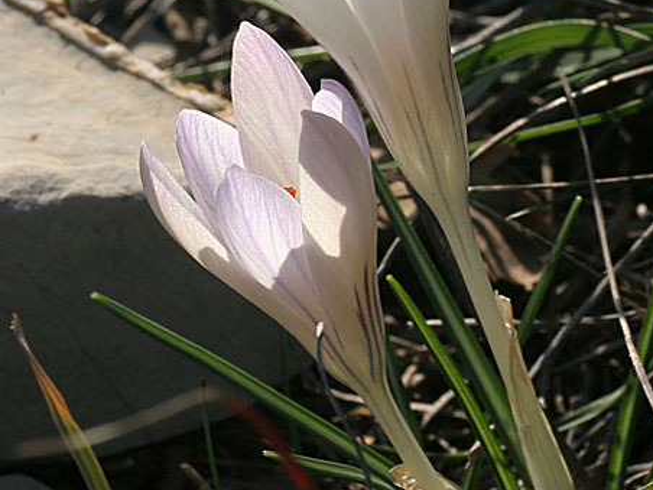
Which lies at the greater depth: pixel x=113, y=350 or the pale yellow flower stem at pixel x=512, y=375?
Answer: It would be pixel x=113, y=350.
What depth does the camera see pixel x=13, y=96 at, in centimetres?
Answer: I'd estimate 31.9 cm.
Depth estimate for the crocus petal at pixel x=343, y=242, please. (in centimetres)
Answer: I'd estimate 21.1 cm.
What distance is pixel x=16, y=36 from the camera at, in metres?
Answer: 0.336 m, roughly.
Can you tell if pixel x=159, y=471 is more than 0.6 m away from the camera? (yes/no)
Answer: no
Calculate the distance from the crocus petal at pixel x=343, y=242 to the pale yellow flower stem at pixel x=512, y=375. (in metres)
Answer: Close to 0.035 m.
